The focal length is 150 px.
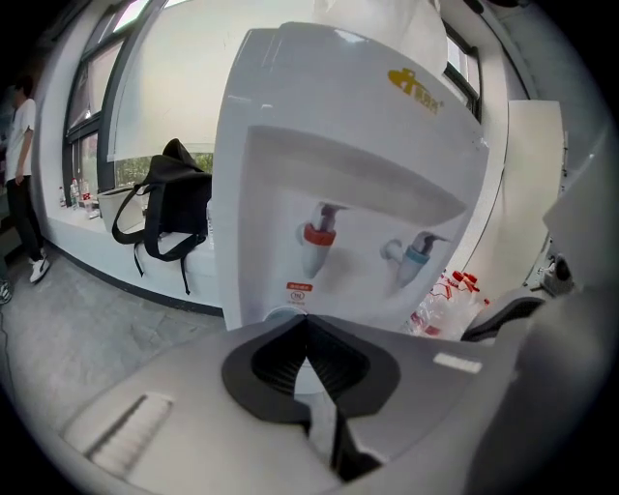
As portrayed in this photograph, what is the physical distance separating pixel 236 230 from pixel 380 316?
0.248m

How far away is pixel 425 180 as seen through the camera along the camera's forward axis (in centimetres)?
10.7

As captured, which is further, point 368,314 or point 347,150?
point 368,314

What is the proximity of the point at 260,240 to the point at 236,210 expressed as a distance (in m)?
0.039

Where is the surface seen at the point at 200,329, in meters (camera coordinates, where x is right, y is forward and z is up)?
(-0.538, 0.585, -0.422)

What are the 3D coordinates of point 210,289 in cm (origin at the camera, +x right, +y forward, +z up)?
(-42.5, 56.1, -19.1)

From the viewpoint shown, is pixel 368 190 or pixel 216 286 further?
pixel 216 286

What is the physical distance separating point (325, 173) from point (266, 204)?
5.8 cm

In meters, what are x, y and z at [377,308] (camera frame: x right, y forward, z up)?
(0.112, 0.208, -0.100)

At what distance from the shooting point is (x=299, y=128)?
0.087 metres

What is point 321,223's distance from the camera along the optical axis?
0.367 ft

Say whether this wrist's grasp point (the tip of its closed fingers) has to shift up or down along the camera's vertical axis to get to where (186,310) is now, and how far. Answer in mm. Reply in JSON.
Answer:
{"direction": "down", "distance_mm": 296}

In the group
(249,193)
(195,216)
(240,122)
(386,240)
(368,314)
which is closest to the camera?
(240,122)

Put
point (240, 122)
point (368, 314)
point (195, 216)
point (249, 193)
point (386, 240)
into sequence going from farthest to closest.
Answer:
point (195, 216), point (368, 314), point (386, 240), point (249, 193), point (240, 122)

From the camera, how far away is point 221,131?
8.4 centimetres

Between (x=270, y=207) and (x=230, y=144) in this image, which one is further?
(x=270, y=207)

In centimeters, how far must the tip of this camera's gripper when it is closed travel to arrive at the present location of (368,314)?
14.9

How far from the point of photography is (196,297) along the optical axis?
1.884ft

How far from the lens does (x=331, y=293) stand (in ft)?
0.623

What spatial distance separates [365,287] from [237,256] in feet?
0.536

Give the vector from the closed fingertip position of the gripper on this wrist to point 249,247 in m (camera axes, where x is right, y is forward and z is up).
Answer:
(-0.066, 0.031, 0.052)

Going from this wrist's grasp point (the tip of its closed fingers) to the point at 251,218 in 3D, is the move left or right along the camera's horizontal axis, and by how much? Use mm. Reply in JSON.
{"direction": "left", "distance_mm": 58}

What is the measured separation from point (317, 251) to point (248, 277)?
0.302ft

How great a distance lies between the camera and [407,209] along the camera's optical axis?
0.431ft

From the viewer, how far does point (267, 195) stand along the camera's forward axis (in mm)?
122

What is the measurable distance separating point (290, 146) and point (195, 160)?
88.9 centimetres

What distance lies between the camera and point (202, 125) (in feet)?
1.739
